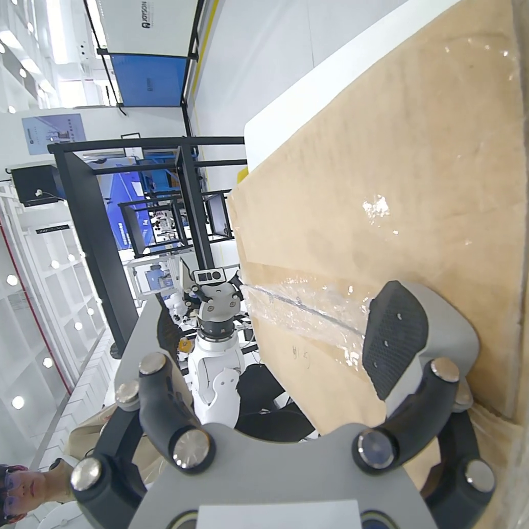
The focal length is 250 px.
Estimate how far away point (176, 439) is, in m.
0.063
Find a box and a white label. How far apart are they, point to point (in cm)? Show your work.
Box: at (467, 165), depth ≈ 7.1 cm
White label: at (315, 519), depth ≈ 4.5 cm
Gap across the image ≈ 9.2 cm
Depth gap = 7.1 - 4.5 = 2.6 cm
Distance = √(gap across the image² + depth gap²) = √(9.2² + 2.6²) = 9.6 cm
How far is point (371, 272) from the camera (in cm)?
12.3
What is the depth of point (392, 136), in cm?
9.1
